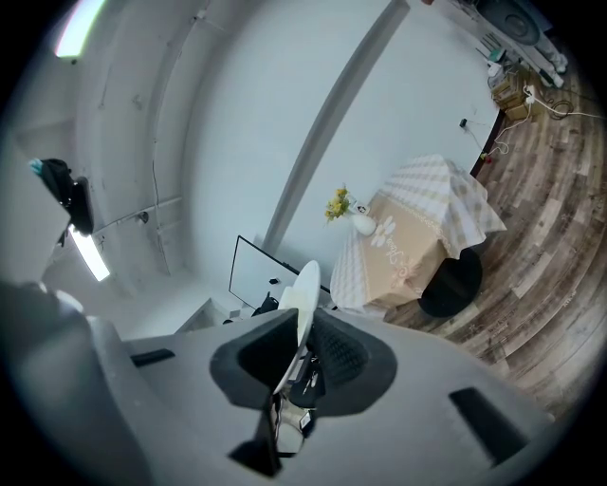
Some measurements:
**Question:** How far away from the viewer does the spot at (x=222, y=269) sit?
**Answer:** roughly 2.0 m

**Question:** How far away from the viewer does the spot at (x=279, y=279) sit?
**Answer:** roughly 1.6 m

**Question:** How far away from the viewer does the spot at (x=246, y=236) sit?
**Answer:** roughly 1.5 m

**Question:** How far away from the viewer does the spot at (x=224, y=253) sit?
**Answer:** roughly 1.8 m

